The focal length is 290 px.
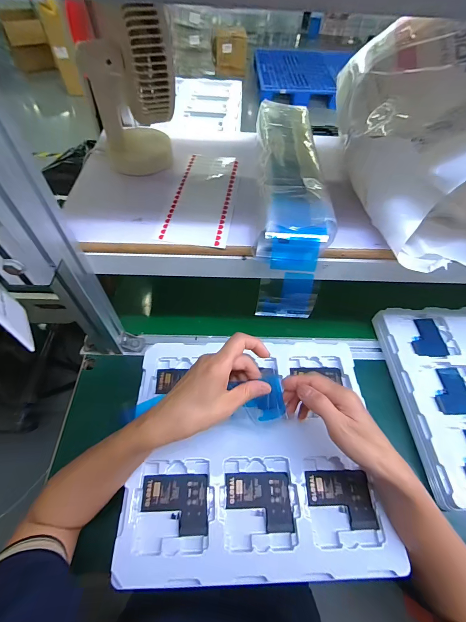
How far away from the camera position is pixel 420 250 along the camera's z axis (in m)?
0.354

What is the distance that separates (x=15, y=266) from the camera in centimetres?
26.7

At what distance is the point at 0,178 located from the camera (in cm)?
23.2

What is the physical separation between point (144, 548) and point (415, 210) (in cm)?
48.0

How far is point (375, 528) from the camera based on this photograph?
339 millimetres

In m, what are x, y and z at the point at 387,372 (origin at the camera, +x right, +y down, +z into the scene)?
(0.281, 0.112, 0.528)

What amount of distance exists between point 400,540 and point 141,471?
0.306 meters

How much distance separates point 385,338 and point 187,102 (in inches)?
27.00

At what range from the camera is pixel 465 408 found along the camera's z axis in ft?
1.515

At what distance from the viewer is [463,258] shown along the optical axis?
14.34 inches

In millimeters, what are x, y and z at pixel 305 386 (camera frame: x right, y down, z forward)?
(83, 86, 332)

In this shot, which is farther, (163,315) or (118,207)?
(163,315)

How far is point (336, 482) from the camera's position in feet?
1.186

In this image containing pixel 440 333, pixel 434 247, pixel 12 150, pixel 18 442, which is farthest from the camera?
pixel 18 442

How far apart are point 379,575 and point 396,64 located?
24.14 inches

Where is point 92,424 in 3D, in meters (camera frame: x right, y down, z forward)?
(-0.234, 0.189, 0.484)

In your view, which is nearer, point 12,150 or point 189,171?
point 12,150

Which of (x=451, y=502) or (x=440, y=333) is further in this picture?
(x=440, y=333)

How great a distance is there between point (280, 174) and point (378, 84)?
0.173 m

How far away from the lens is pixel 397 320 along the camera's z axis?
1.802 feet

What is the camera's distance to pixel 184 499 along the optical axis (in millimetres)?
347

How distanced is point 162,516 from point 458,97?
0.564 m

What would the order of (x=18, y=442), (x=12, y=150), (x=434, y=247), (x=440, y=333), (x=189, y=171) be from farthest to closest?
1. (x=18, y=442)
2. (x=440, y=333)
3. (x=189, y=171)
4. (x=434, y=247)
5. (x=12, y=150)
